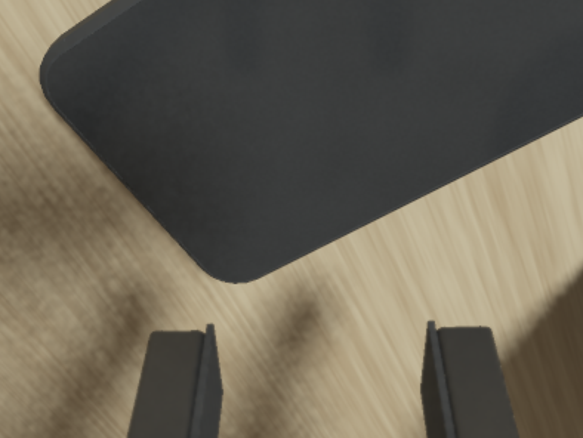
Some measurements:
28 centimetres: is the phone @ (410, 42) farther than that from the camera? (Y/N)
N.
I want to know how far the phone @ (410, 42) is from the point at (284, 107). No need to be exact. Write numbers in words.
Three centimetres.
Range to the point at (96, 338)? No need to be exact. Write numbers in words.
Twenty-two centimetres.
